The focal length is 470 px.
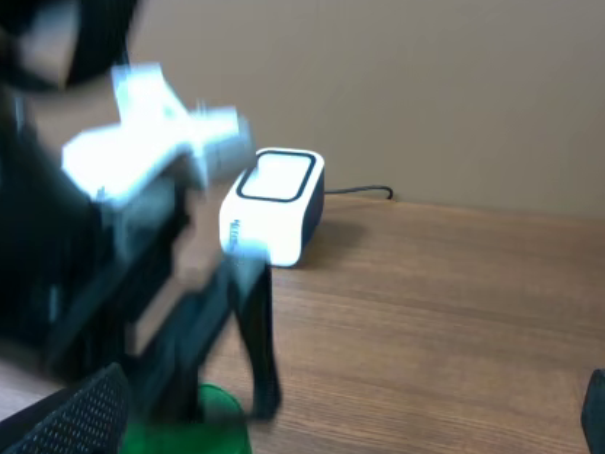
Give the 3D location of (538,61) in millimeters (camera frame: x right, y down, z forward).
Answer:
(267, -187, 500)

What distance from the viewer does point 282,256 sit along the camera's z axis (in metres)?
0.48

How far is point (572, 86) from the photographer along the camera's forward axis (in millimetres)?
500

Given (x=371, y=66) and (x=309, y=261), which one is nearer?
(x=309, y=261)

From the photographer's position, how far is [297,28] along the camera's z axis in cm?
57.6

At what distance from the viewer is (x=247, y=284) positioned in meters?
0.16

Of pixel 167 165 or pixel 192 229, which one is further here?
pixel 192 229

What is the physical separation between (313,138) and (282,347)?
333mm

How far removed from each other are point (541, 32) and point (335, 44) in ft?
0.78

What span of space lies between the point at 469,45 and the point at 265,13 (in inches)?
9.83

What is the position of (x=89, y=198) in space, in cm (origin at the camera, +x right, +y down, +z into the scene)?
(-7.3, -1.0, 17.3)

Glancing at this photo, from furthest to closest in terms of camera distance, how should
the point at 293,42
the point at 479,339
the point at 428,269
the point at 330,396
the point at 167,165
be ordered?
1. the point at 293,42
2. the point at 428,269
3. the point at 479,339
4. the point at 330,396
5. the point at 167,165

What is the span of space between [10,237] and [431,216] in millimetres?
498

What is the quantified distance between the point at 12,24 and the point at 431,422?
300mm

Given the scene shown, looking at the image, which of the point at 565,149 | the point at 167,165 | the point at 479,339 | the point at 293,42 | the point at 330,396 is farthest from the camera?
the point at 293,42

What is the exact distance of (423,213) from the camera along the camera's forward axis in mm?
586

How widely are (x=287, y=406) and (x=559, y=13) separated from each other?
0.48 metres

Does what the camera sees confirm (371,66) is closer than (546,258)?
No

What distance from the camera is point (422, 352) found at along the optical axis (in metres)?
0.36

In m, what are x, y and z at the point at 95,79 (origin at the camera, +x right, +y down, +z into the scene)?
(-0.057, -0.041, 0.136)

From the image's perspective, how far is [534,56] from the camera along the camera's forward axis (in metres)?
0.50

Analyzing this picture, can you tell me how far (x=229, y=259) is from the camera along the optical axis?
0.537ft

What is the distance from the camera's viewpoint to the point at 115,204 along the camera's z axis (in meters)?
0.17
